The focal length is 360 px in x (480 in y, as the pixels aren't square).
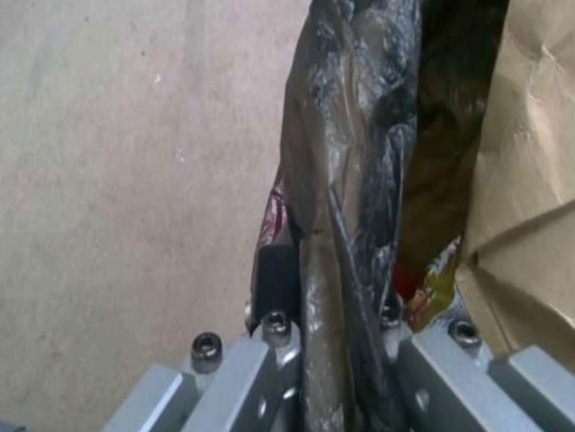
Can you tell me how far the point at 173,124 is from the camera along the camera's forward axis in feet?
2.052

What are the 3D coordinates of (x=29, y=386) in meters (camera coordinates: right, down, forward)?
(-0.332, 0.165, 0.447)

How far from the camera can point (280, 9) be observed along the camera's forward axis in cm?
73.6

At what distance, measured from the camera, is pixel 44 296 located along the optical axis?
0.496 metres

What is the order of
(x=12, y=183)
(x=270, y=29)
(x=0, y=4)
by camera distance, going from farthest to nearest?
1. (x=0, y=4)
2. (x=270, y=29)
3. (x=12, y=183)

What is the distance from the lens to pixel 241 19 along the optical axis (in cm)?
73.5

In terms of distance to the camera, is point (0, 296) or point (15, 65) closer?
point (0, 296)

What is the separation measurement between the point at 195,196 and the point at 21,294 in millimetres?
267

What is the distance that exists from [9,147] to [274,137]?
48.3 cm

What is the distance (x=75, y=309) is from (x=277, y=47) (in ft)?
1.573

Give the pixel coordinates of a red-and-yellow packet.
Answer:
[435,285]

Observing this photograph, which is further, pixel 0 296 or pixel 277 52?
pixel 277 52

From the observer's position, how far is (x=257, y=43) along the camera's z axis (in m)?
0.698

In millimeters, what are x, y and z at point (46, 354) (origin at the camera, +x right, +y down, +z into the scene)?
(-320, 138, 463)

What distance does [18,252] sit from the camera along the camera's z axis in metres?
0.527

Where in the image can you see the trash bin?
(346,137)

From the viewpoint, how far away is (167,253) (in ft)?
1.694

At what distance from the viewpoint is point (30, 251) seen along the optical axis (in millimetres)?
528

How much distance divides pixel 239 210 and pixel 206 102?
193mm

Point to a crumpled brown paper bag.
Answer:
(562, 174)
